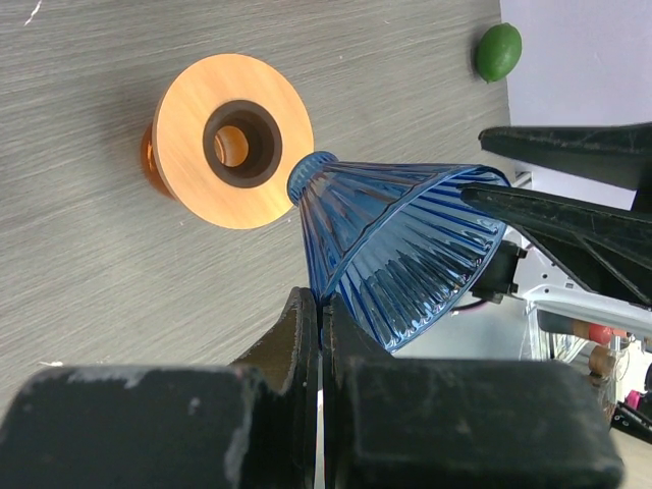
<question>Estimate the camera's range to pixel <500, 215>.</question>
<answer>The camera is separated from pixel <500, 215> by 14.7cm.</answer>
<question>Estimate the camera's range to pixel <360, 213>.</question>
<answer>The camera is separated from pixel <360, 213> by 13.4cm.</answer>
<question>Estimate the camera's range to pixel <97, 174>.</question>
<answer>The camera is separated from pixel <97, 174> by 35.2cm.</answer>
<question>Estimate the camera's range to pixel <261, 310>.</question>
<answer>The camera is separated from pixel <261, 310> by 47.6cm.</answer>
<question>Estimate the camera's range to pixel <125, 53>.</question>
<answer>The camera is separated from pixel <125, 53> by 35.1cm.</answer>
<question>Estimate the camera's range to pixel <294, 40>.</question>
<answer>The camera is separated from pixel <294, 40> by 45.0cm.</answer>
